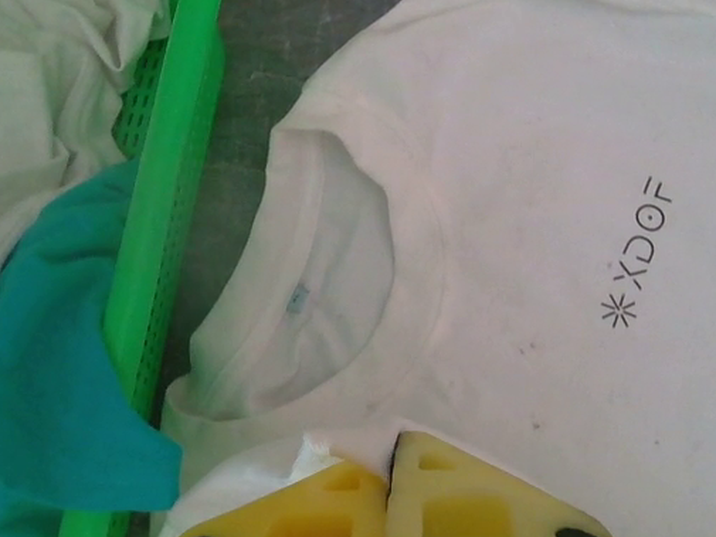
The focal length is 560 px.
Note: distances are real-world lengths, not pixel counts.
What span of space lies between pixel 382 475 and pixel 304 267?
22.2 cm

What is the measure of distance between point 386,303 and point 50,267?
152 millimetres

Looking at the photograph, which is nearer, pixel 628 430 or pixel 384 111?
pixel 628 430

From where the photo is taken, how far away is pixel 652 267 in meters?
0.27

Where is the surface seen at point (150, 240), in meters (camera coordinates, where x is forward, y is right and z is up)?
(0.209, -0.076, 0.011)

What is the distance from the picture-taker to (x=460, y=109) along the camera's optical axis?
11.67 inches

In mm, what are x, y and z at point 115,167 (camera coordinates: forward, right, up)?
(264, -113, 47)

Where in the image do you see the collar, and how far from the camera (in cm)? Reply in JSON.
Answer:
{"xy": [418, 272], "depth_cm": 28.8}

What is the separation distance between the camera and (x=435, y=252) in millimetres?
288

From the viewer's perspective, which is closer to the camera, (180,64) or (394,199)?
(180,64)

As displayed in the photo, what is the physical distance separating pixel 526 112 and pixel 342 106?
98mm

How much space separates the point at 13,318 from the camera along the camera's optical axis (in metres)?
0.20

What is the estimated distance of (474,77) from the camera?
0.977ft

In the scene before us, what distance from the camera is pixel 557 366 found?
272 millimetres

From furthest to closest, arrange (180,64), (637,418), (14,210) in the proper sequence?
(637,418) → (14,210) → (180,64)

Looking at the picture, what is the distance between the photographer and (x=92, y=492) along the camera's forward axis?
187 mm

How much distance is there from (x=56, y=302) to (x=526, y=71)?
0.816 feet

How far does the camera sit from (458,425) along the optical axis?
0.28m
